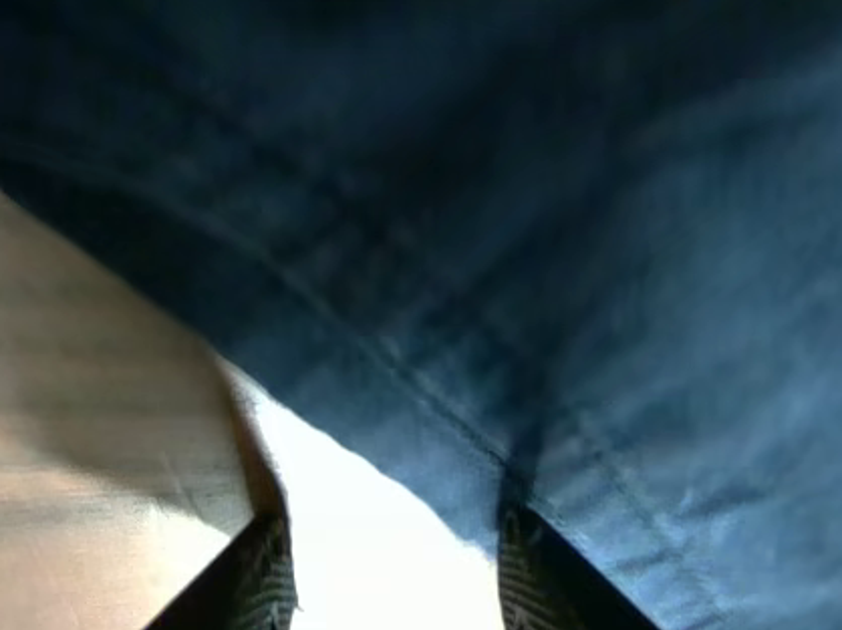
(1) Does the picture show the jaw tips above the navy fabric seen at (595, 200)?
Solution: no
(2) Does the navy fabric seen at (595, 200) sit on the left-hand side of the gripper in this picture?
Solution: no
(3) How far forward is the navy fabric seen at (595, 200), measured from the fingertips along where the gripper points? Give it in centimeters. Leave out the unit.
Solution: 0.5
